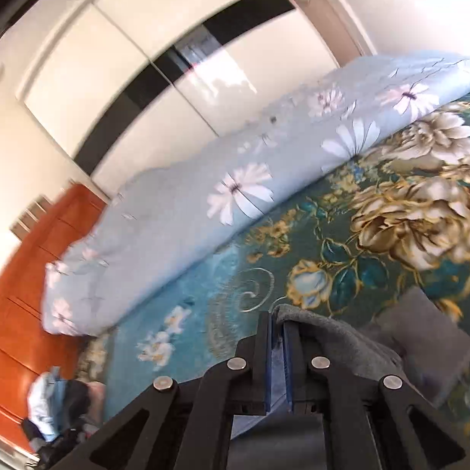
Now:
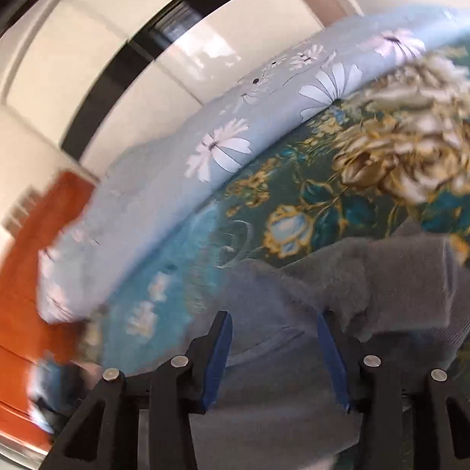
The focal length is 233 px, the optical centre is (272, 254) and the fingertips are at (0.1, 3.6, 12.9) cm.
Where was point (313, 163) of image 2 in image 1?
[332, 222]
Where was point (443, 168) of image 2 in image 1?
[447, 237]
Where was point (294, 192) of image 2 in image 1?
[315, 248]
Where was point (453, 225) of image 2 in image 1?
[450, 290]
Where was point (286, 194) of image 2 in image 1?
[307, 249]
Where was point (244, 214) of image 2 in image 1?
[266, 263]
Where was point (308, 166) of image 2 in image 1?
[327, 224]
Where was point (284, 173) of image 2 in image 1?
[305, 227]
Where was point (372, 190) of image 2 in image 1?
[384, 255]
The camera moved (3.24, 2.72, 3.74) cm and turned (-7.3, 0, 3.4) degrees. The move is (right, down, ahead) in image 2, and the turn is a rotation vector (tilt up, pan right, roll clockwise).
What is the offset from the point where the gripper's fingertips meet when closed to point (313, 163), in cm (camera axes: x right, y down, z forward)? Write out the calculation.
In image 1: (332, 222)
Lens distortion: too large to triangulate
Depth by eye ≈ 30.7 cm
Right of the camera ≈ 5.9 cm
Down from the camera ≈ -12.8 cm
Offset = (right, down, depth) − fingertips = (5.9, -12.8, 30.7) − (0.1, 3.6, 12.9) = (5.8, -16.4, 17.8) cm
Between the fingers? no
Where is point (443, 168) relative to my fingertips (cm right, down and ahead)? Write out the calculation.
In image 1: (447, 237)
Lens distortion: too large to triangulate
Depth by eye ≈ 17.7 cm
Right of the camera ≈ 17.5 cm
Down from the camera ≈ -8.8 cm
Offset = (right, down, depth) − fingertips = (17.5, -8.8, 17.7) − (0.1, 3.6, 12.9) = (17.4, -12.4, 4.8) cm
Between the fingers? no
